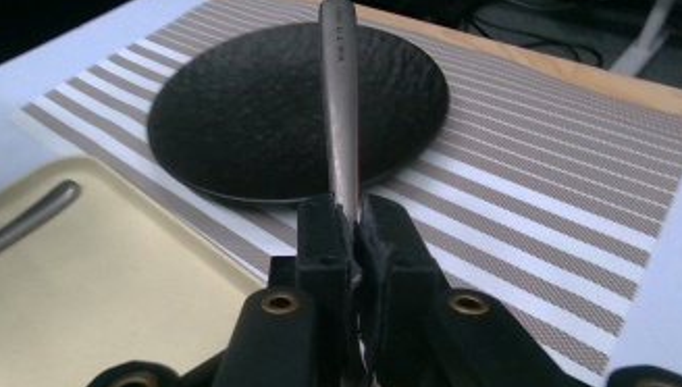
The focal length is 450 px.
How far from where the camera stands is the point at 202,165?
280mm

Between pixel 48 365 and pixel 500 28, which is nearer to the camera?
pixel 48 365

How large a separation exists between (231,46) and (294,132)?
118 mm

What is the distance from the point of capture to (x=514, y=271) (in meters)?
0.237

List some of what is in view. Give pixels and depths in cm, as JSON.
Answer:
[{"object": "plate", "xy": [258, 117], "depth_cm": 32.5}]

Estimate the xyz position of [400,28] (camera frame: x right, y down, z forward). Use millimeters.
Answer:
(55, -157, 442)

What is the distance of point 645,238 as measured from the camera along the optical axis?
0.249 m

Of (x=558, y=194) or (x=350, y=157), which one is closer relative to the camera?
(x=350, y=157)

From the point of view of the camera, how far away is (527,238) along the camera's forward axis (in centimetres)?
25.2

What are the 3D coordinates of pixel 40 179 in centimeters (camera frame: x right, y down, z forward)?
(-20.5, -0.9, 29.0)

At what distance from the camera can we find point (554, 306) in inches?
8.79

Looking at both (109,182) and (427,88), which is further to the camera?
(427,88)

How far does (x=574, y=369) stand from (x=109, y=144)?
0.322 m

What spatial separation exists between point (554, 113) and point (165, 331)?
0.285 m

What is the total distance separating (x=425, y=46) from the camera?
40.6 centimetres

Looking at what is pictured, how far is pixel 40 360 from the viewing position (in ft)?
0.676

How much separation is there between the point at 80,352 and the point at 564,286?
24.2cm

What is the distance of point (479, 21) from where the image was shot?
1692 mm
